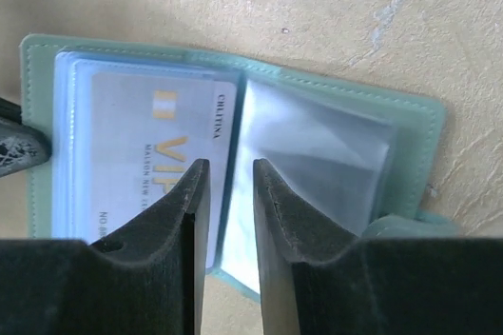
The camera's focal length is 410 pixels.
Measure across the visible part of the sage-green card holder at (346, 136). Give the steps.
True span ≈ 9.4 cm
Opposite edges: (209, 270), (255, 61)
Apparent span = √((255 − 209)² + (270 − 61)²) = 214 px
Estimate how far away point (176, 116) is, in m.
0.153
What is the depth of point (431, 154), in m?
0.143
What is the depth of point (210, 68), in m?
0.158
